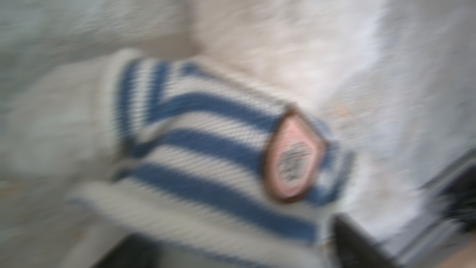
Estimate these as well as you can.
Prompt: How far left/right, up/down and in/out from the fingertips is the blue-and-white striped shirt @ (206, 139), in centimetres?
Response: Left: 1.5 cm; up: 4.4 cm; forward: 0.4 cm

